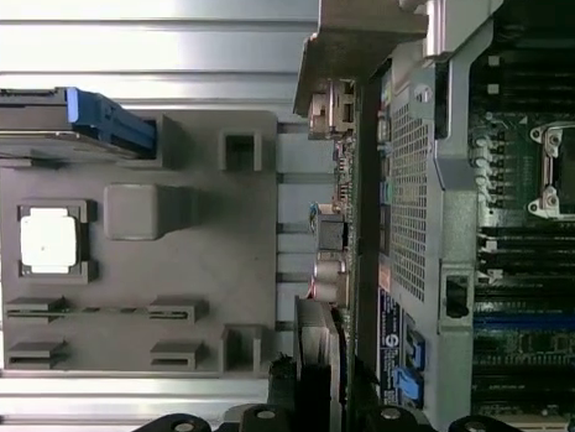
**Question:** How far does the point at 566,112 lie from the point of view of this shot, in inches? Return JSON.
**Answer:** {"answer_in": 14.4}

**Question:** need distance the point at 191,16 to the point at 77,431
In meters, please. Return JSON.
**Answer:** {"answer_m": 0.350}

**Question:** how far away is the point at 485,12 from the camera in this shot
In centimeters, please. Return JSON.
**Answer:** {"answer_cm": 22.1}

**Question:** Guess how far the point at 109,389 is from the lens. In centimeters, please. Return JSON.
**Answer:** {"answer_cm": 39.8}

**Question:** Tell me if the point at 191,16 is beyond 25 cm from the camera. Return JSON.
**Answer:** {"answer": true}

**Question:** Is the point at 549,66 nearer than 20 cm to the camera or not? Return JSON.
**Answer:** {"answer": false}

